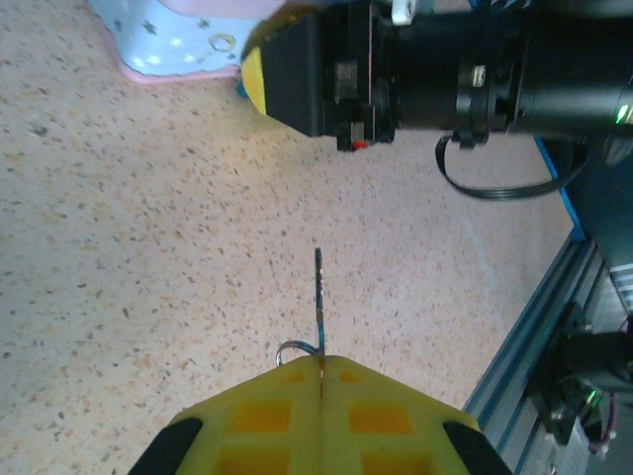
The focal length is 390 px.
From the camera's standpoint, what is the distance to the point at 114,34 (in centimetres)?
20.1

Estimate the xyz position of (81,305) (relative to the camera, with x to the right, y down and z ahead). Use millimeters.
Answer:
(-103, 30, 167)

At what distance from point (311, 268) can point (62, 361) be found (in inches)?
5.63

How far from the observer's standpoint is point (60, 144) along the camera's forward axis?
180 mm

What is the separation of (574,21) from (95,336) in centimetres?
22.8

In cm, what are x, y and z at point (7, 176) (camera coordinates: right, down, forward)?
(-13.3, -2.6, 16.4)

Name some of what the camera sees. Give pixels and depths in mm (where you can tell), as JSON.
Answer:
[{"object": "aluminium rail", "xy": [534, 327], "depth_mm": 432}, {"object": "key", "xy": [318, 292]}]

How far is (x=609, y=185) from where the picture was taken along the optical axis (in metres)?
0.621

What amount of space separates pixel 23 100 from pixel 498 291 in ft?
1.362

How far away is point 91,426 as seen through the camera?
0.516 feet

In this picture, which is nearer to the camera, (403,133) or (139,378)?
(139,378)

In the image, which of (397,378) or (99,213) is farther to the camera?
(397,378)

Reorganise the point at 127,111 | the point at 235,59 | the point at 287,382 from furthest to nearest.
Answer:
the point at 235,59, the point at 127,111, the point at 287,382

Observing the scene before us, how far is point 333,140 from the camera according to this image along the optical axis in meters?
0.305

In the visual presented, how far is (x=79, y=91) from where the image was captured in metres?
0.193

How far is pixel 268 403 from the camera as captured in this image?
0.231 ft

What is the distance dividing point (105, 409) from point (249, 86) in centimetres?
18.0

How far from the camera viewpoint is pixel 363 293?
277 mm
